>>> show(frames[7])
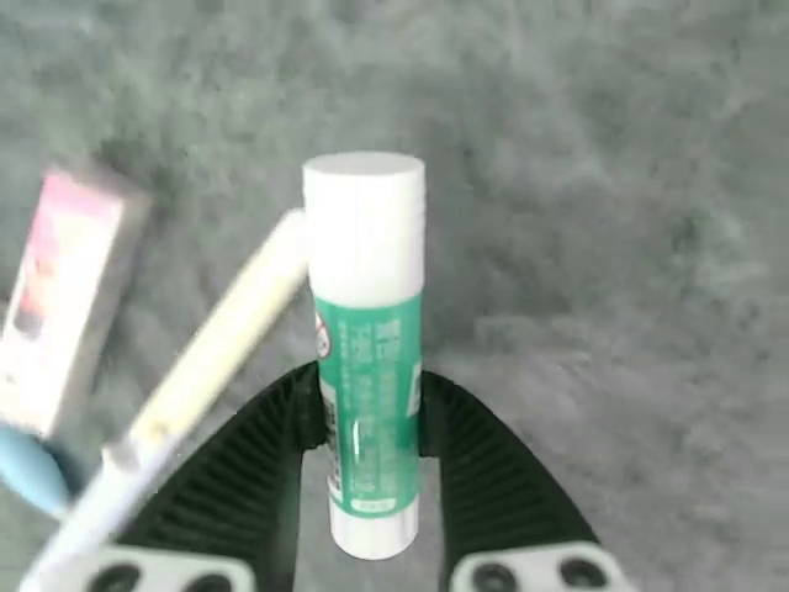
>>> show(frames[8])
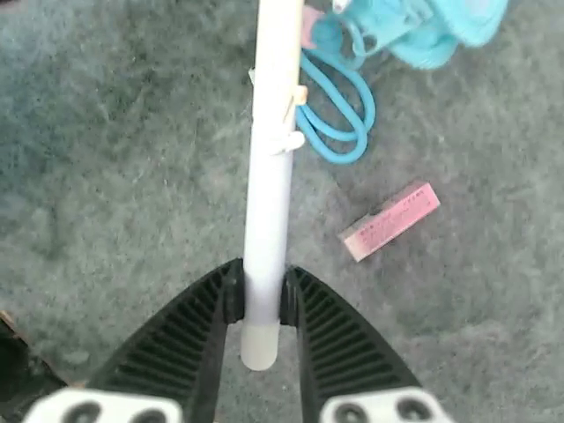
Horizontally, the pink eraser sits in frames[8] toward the right.
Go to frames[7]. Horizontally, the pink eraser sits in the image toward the left.
